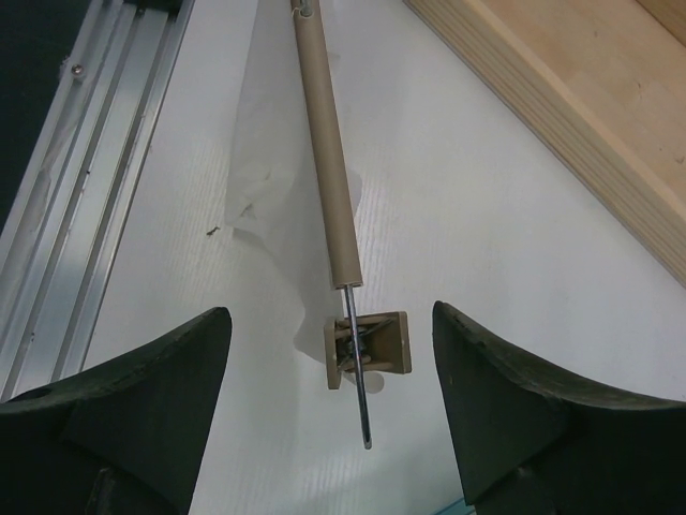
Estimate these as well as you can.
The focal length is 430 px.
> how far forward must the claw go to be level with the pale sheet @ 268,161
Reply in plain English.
Only counting the approach direction, the pale sheet @ 268,161 is forward of the fingertip plane by 9.1 inches.
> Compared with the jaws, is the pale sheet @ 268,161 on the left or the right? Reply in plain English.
Relative to the gripper, the pale sheet @ 268,161 is on the left.
